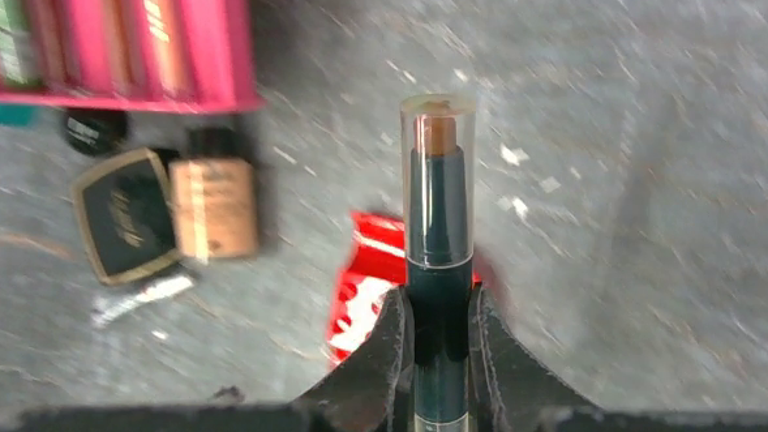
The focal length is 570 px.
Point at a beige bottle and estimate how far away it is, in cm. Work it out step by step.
Pixel: (214, 216)
Opposite edges: (208, 127), (217, 257)
Size in the image = √((217 − 208)² + (257 − 127)²) = 130 px
Physical size ≈ 6.5 cm
Depth = focal length × physical size ÷ size in the image = 570 × 6.5 ÷ 130 = 28.5 cm
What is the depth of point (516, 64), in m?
0.266
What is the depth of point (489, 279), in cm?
27.6
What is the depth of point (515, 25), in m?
0.266
